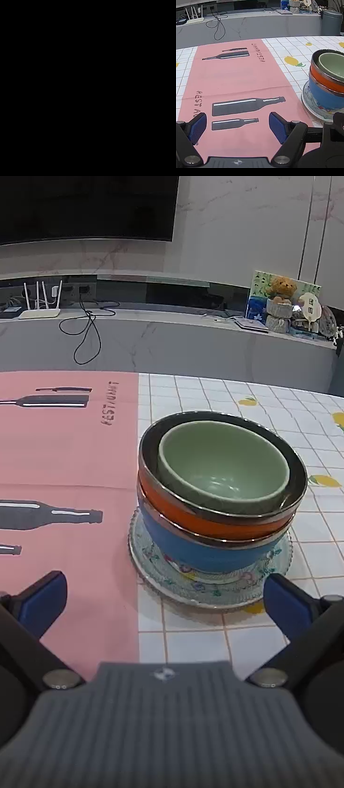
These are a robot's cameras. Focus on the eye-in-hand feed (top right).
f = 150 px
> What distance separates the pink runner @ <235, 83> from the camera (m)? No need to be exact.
0.43
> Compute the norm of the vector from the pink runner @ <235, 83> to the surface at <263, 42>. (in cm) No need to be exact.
31
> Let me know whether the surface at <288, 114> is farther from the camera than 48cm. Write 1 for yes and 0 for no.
0
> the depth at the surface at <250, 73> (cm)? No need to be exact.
47
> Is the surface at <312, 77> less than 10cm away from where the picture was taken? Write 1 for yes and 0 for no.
0
